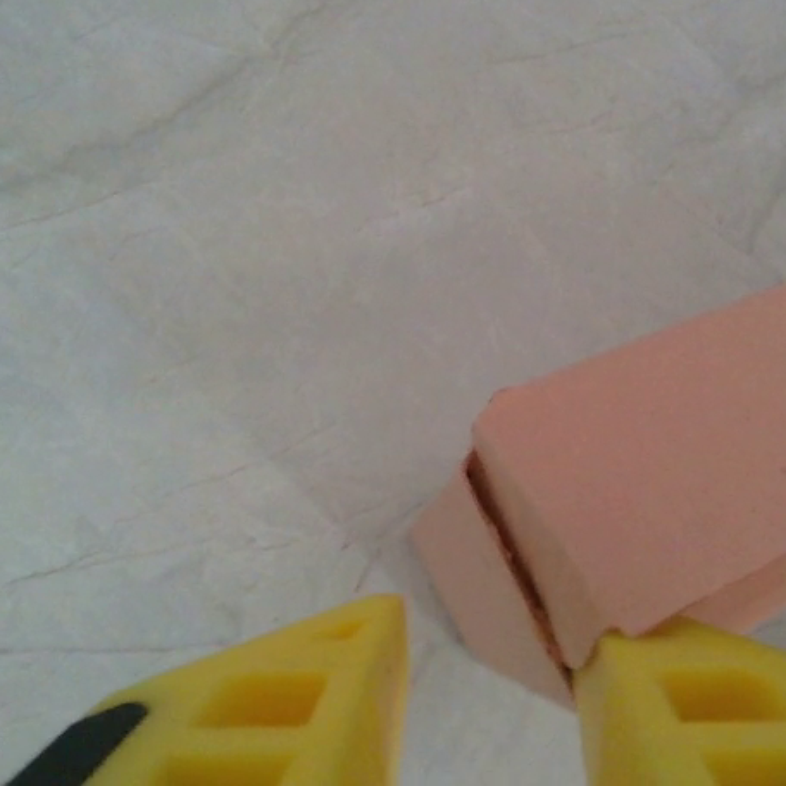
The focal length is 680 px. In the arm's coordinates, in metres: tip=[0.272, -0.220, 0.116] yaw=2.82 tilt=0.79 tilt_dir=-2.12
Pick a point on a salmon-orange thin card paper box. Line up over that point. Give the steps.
Salmon-orange thin card paper box: at (712, 466)
Spot straight below the gripper: (403, 612)
Gap right in the image ≈ 0.026 m
Gap up in the image ≈ 0.020 m
Image right, in the arm's axes = (cos(yaw), sin(yaw)) = (cos(2.82), sin(2.82)) = (-0.949, 0.316)
Image up, in the arm's axes = (-sin(yaw), cos(yaw)) = (-0.316, -0.949)
Move = gap right * image right + gap up * image up = 0.026 * (-0.949, 0.316) + 0.020 * (-0.316, -0.949) = (-0.031, -0.011) m
Goal = tip + move = (0.272, -0.220) + (-0.031, -0.011) = (0.241, -0.231) m
Length of the move = sqrt((-0.031)^2 + (-0.011)^2) = 0.033 m
Lined up to begin with (within 0.02 m)? 0.033 >= 0.02, so no
